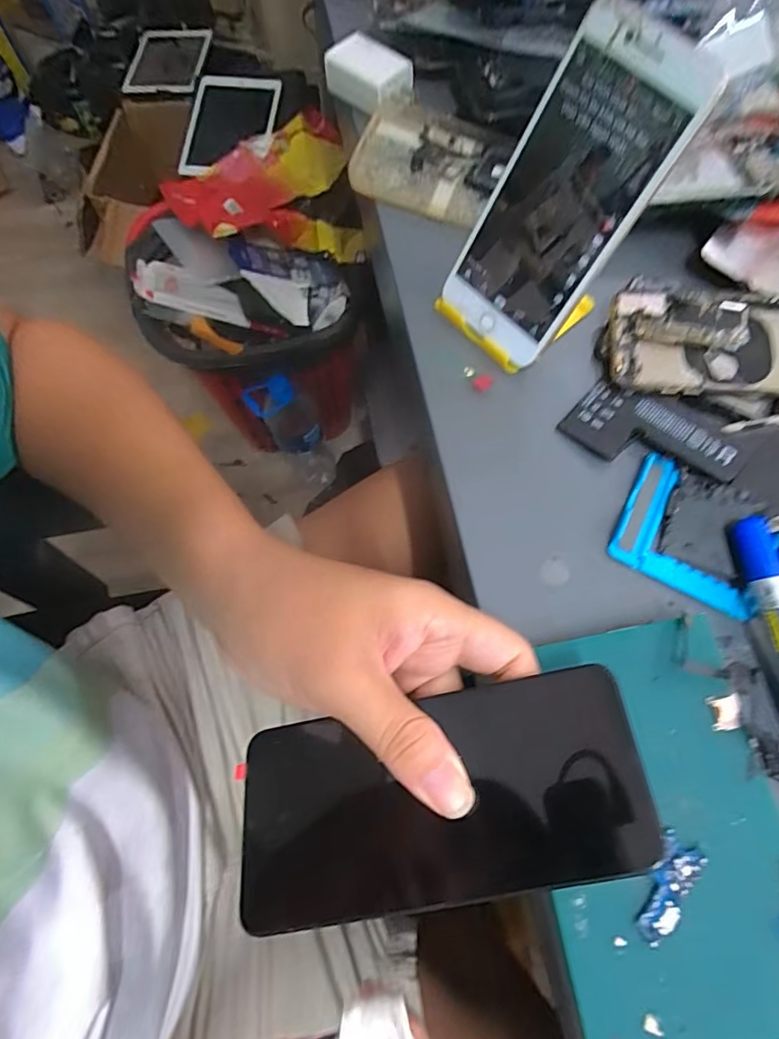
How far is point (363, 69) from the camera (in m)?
0.36
